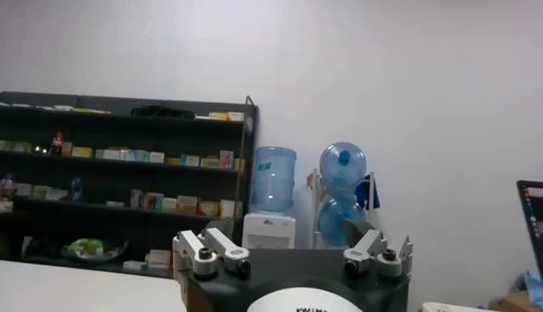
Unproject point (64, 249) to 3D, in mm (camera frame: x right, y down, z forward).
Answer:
(-1399, 600, 1843)

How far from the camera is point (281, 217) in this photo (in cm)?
164.1

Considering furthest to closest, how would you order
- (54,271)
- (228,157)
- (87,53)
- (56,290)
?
(87,53) → (228,157) → (54,271) → (56,290)

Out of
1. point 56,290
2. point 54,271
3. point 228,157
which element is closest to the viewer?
point 56,290

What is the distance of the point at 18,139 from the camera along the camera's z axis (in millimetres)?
2255

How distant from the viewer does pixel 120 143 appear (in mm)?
2167

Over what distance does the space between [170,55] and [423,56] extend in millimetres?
1965

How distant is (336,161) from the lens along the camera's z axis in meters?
1.578

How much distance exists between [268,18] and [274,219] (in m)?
1.597

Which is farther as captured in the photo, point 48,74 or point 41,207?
point 48,74

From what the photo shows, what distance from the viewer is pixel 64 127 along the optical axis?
222.8cm

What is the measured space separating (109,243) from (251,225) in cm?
115.5

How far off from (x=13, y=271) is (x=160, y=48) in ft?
6.720

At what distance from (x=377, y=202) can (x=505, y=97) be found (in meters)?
1.256

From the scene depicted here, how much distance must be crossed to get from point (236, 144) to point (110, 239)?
3.798 feet

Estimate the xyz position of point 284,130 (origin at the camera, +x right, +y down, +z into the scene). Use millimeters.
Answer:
(79, -213, 2088)

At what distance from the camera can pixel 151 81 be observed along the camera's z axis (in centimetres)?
225.4

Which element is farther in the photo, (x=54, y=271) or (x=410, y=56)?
(x=410, y=56)

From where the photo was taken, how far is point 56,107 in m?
2.155

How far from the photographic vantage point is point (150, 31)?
2.319 metres

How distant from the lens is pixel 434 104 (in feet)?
6.574

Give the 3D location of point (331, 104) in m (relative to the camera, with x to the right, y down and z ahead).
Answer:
(0.425, -0.408, 2.079)
